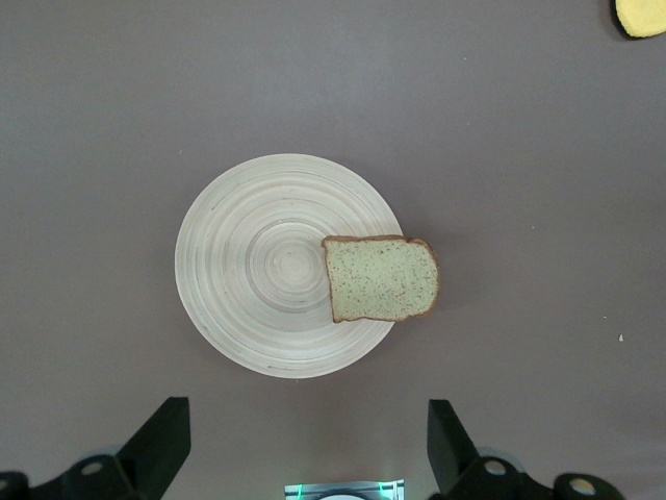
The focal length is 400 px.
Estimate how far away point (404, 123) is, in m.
0.507
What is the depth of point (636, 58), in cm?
49.0
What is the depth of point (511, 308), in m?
0.574
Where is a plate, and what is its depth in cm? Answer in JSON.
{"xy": [251, 270], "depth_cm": 54.1}
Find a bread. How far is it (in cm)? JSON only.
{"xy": [382, 276], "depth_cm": 50.2}
